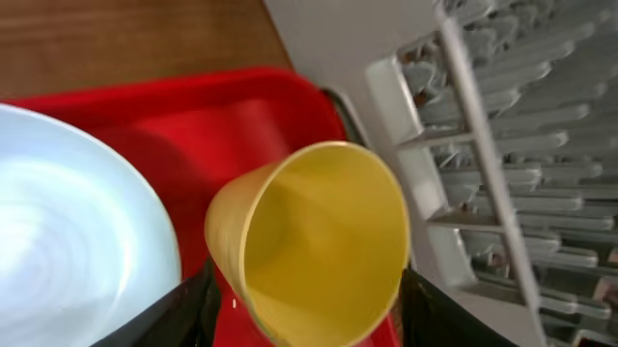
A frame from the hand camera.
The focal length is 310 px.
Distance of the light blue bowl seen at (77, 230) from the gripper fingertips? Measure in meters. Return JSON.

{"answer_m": 0.112}

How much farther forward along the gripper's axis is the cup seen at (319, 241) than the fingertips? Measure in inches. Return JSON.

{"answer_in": 2.3}

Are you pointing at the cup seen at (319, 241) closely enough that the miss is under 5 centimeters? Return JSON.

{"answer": true}

